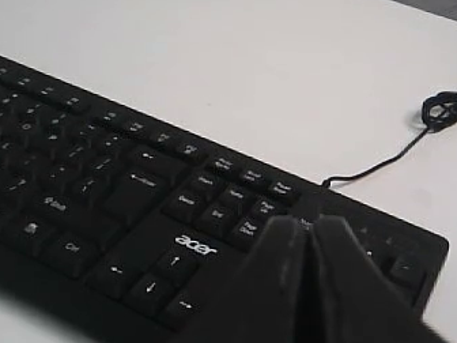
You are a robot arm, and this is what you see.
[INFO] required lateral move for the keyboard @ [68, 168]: left
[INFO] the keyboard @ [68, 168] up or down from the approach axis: down
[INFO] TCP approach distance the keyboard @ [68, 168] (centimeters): 23.7
